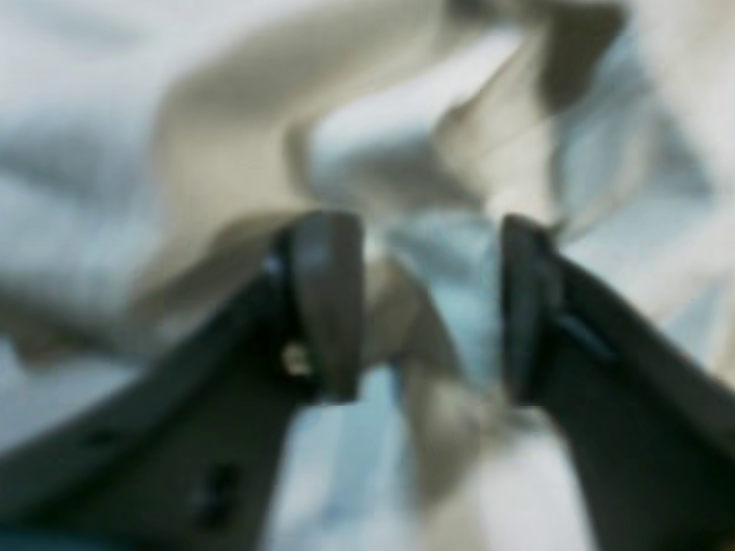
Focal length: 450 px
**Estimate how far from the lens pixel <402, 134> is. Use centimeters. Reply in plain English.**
The camera is 10.8 cm from pixel <402, 134>.

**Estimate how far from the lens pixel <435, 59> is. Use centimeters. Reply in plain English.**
The camera is 11.9 cm from pixel <435, 59>.

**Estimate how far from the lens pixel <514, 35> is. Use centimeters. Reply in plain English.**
The camera is 11.4 cm from pixel <514, 35>.

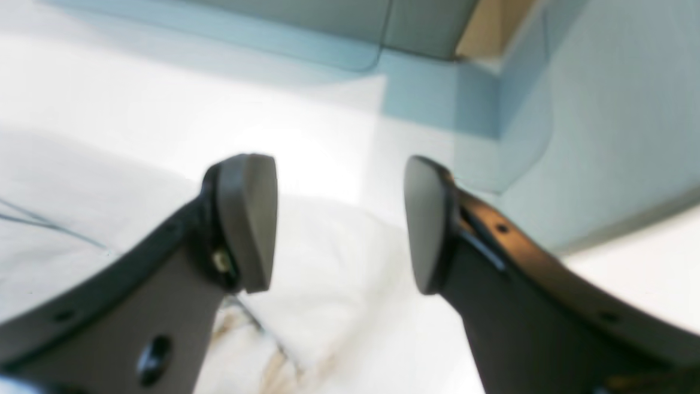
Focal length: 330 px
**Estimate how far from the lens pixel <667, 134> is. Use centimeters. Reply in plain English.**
The camera is 19.6 cm from pixel <667, 134>.

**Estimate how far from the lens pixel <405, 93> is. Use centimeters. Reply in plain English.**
The camera is 45.9 cm from pixel <405, 93>.

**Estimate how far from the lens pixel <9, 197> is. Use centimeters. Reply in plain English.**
The camera is 32.0 cm from pixel <9, 197>.

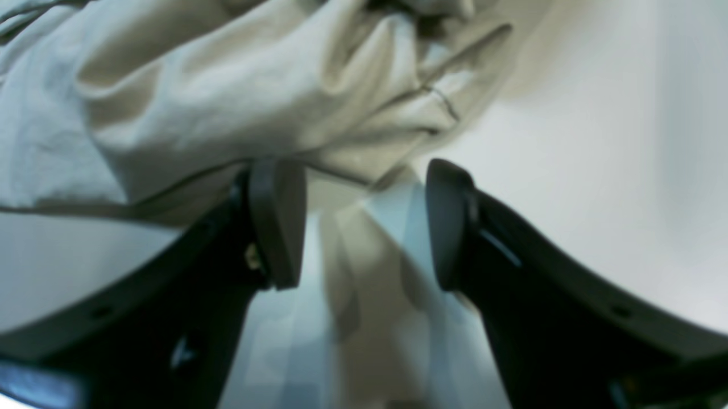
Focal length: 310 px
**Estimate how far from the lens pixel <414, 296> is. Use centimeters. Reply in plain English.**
The camera is 10.7 cm from pixel <414, 296>.

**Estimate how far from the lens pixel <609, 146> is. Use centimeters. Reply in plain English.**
The camera is 10.4 cm from pixel <609, 146>.

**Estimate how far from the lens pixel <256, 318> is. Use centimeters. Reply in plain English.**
The camera is 11.7 cm from pixel <256, 318>.

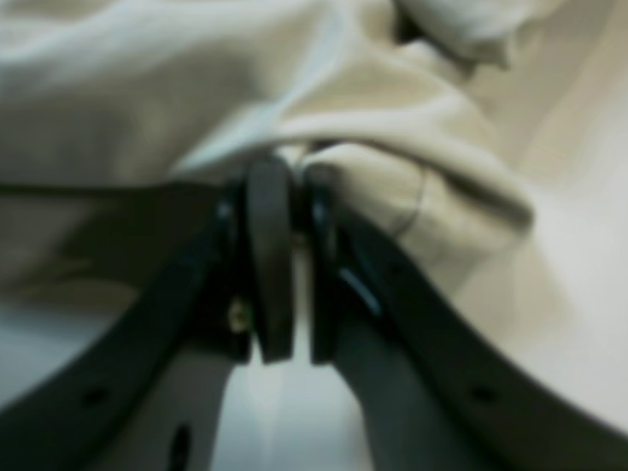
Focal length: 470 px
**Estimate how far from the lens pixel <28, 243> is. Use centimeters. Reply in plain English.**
The camera is 15.3 cm from pixel <28, 243>.

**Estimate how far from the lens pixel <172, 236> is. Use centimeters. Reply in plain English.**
The camera is 15.0 cm from pixel <172, 236>.

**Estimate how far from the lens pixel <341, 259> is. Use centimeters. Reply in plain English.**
The camera is 9.1 cm from pixel <341, 259>.

